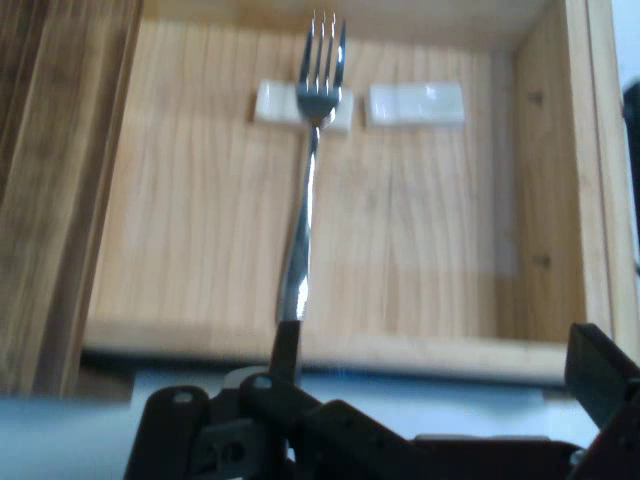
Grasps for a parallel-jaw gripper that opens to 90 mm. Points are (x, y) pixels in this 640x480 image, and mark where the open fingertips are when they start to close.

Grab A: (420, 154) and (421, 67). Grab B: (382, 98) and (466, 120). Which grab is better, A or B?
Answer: A

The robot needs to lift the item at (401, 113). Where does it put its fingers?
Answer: [[409, 80], [414, 140]]

